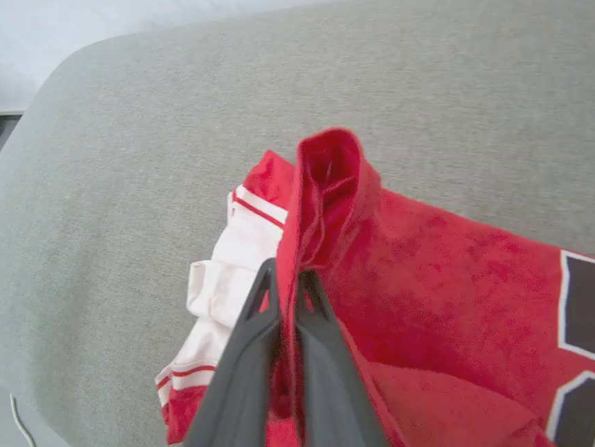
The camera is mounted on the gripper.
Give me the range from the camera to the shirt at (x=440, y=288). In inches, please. 7.2 in
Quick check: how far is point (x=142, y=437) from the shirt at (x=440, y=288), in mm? 229 mm
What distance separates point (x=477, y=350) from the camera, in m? 0.168 m
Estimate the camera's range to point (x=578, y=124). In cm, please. 21.0 cm
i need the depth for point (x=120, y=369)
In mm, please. 257 mm
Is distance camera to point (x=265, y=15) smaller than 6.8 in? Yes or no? no
